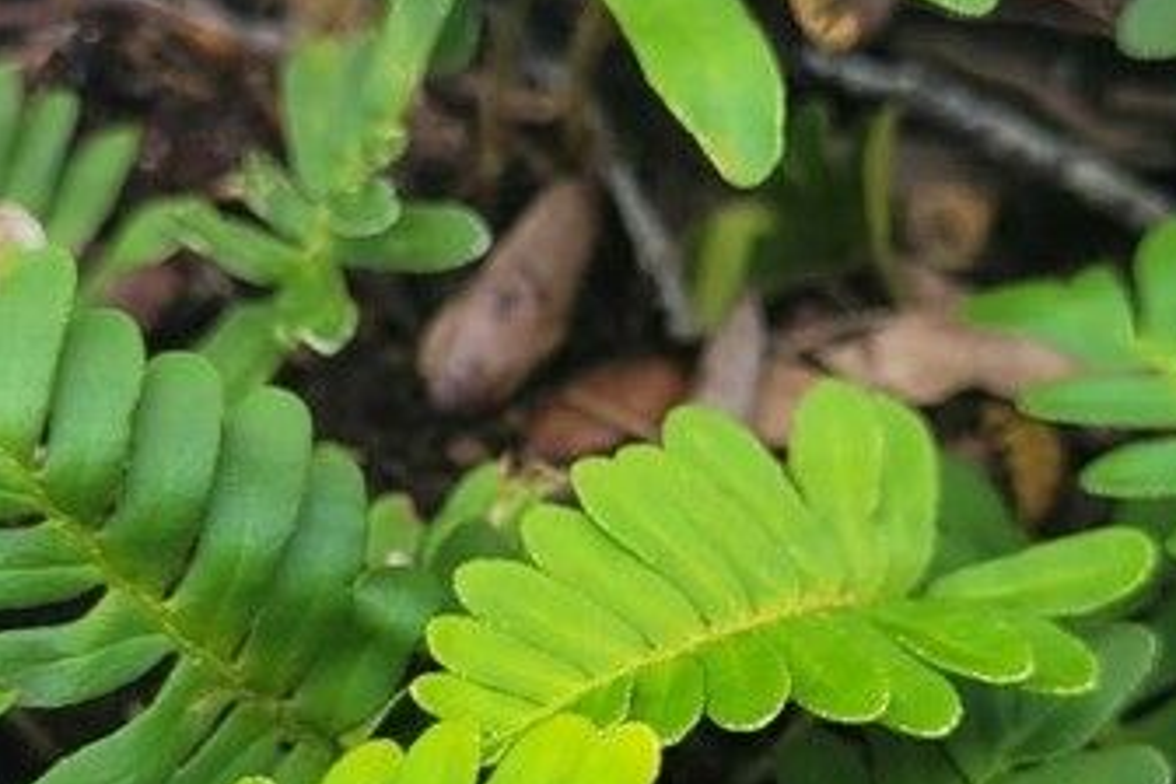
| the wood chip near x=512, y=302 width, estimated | 1.2 centimetres |
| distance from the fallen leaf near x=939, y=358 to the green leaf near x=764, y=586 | 7.7 centimetres |
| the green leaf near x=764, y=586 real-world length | 6.4 centimetres |
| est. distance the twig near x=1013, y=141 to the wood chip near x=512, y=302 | 6.0 centimetres |
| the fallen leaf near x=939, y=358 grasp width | 1.0 centimetres |
